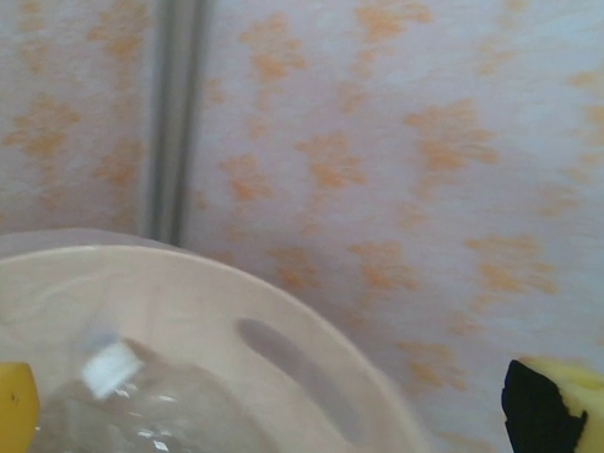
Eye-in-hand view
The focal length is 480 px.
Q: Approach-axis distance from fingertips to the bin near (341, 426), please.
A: around 4.1 in
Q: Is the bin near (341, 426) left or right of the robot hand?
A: right
